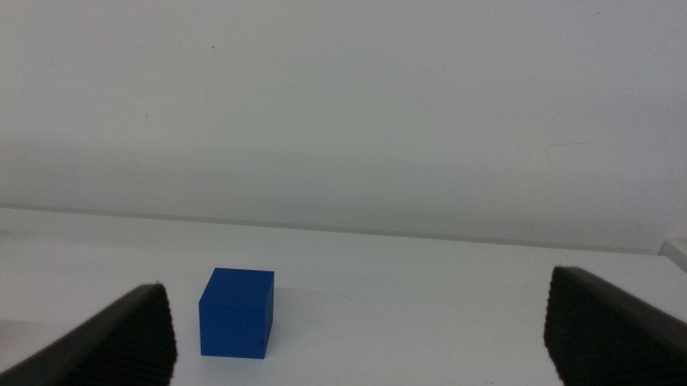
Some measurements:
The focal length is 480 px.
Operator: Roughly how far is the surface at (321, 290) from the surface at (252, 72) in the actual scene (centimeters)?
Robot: 27.7 centimeters
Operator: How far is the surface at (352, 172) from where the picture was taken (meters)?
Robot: 0.638 meters
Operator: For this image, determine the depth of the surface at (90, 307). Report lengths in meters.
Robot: 0.428 meters
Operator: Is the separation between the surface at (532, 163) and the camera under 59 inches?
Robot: yes
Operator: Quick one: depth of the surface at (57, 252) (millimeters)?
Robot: 508 millimeters
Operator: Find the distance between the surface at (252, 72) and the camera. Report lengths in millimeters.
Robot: 586 millimeters
